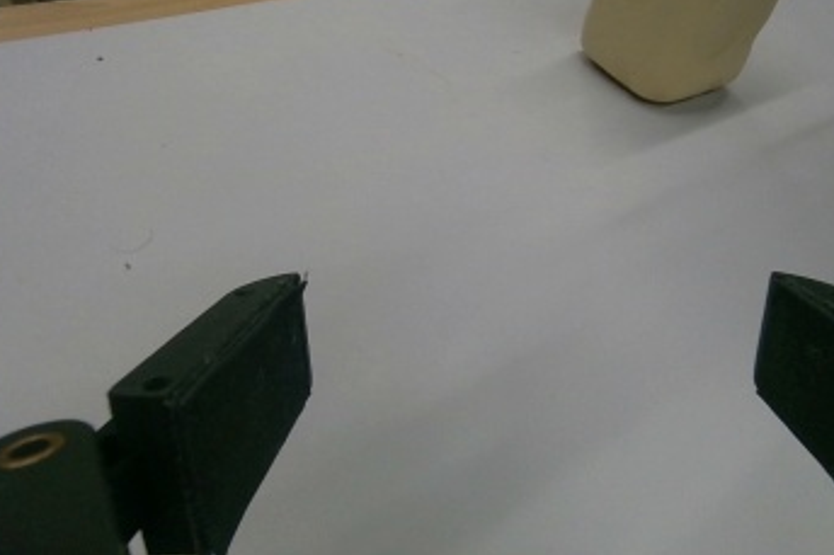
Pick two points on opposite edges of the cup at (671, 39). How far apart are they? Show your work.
Physical size ~ 9.6 cm
Opposite edges: (583, 39), (755, 39)
Size in pixels = 755 - 583 = 172 px
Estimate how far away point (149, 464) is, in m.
0.06
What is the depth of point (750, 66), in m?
0.35
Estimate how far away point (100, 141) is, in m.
0.24
